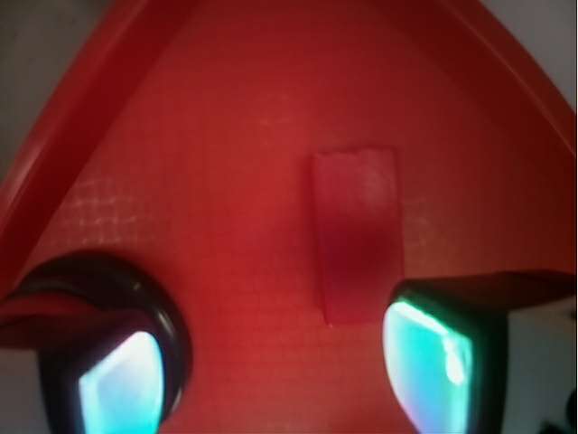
Depth-wise, the block at pixel (x=357, y=232) or the spot at pixel (x=44, y=251): which comes first?
1. the block at pixel (x=357, y=232) 2. the spot at pixel (x=44, y=251)
1.
please estimate depth for the spot at pixel (x=458, y=255)
1. 166 millimetres 2. 111 millimetres
2.
Given the spot at pixel (x=537, y=108) and the spot at pixel (x=250, y=380), return the one closer to the camera.
1. the spot at pixel (x=537, y=108) 2. the spot at pixel (x=250, y=380)
1.
From this vantage point, how far off is the spot at pixel (x=215, y=209)?
1. 117 millimetres 2. 248 millimetres 3. 80 millimetres 4. 170 millimetres
1.
Can you estimate how far the block at pixel (x=357, y=232) is from the spot at pixel (x=421, y=208)?
1. 104 millimetres 2. 55 millimetres 3. 29 millimetres
3.
What's the camera's distance to the spot at pixel (x=421, y=208)?
1. 28 millimetres 2. 56 millimetres 3. 218 millimetres 4. 110 millimetres
4.
